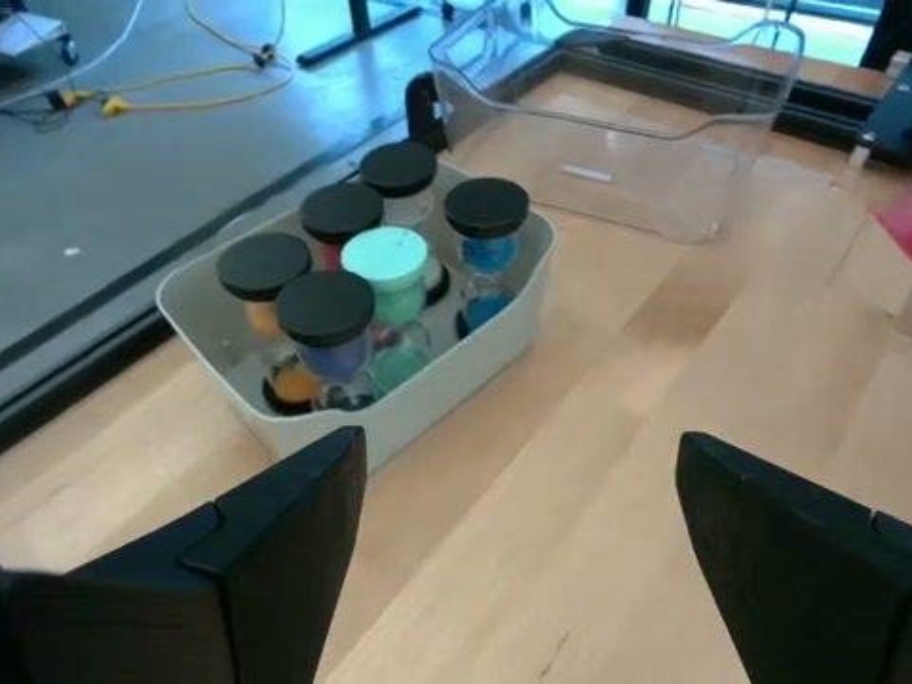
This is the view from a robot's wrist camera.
can u tell if the blue-filled jar at 327,301 is left or right of gripper
left
In this image, how far are the gripper's fingertips from the white plastic bin at 200,306? No need to be exact.
About 30cm.
Camera distance of the blue-filled jar at 327,301? No need to be exact.
The blue-filled jar at 327,301 sits about 29cm away.
